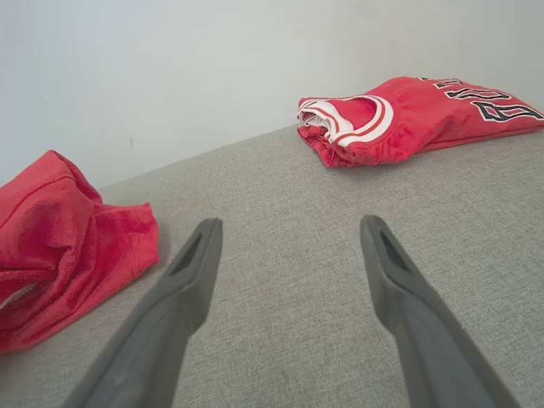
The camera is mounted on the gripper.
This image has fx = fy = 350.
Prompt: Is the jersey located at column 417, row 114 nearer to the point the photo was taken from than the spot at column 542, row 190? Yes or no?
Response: No

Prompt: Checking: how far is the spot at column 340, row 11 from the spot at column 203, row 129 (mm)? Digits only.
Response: 292

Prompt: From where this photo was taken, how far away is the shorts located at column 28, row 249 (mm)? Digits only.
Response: 227

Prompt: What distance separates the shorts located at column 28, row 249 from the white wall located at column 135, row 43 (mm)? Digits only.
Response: 410

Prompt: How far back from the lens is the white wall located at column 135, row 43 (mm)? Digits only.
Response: 534

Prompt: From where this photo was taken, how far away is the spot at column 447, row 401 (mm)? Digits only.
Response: 55

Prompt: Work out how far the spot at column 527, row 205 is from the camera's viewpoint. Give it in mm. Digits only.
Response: 213

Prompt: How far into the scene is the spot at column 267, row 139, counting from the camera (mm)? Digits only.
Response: 437

